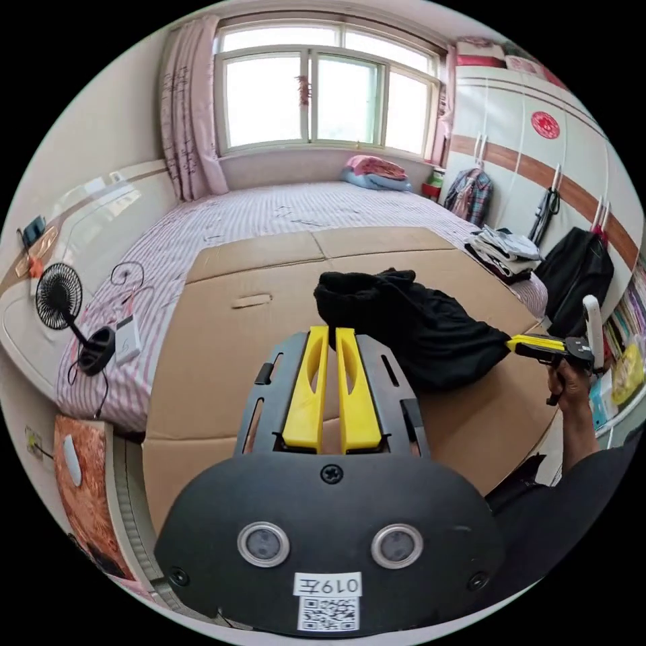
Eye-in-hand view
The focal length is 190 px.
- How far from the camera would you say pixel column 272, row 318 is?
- 447 millimeters.
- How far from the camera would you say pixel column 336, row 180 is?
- 1830 millimeters.
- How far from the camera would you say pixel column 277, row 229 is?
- 852 millimeters.
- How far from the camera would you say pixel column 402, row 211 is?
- 1161 millimeters.
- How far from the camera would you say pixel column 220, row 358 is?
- 371 millimeters.
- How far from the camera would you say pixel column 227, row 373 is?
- 350 millimeters.
